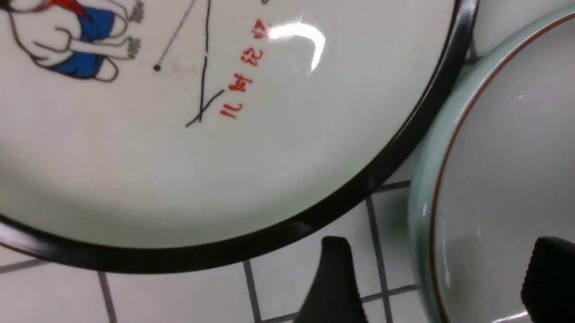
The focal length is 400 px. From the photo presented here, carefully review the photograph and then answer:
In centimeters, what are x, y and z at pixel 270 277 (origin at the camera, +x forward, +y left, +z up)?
(13.8, 0.6, -3.8)

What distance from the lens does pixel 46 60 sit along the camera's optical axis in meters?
0.12

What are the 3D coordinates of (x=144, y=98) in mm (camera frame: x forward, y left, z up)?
(120, 43, 20)

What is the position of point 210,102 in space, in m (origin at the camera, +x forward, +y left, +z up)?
(0.124, 0.024, 0.019)

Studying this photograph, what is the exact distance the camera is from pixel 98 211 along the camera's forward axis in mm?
118

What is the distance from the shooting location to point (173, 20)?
12.0 centimetres

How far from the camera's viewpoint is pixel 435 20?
0.399 feet

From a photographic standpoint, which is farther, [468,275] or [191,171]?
[468,275]

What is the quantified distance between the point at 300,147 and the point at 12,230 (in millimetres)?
83

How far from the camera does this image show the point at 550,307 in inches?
4.07

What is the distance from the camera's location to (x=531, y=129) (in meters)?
0.15

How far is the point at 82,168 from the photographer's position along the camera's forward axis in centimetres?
11.8

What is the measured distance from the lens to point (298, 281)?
0.14 metres

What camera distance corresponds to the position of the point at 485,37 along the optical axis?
5.66 inches

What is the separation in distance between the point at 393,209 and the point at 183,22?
9.2 centimetres

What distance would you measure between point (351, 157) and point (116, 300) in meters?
0.09

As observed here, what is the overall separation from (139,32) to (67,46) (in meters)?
0.02

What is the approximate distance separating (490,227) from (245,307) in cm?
9.3

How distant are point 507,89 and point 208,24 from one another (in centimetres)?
10.7

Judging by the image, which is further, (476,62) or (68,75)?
(476,62)
